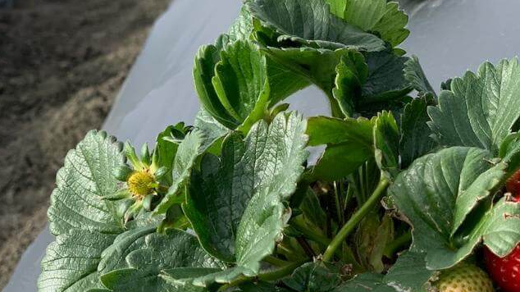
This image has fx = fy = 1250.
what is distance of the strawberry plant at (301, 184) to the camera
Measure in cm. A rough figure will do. About 38 cm.
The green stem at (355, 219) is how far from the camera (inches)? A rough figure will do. About 15 in.
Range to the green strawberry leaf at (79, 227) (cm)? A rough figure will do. About 41 cm.
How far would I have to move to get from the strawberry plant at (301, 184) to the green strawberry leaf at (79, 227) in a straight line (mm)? About 78 mm.
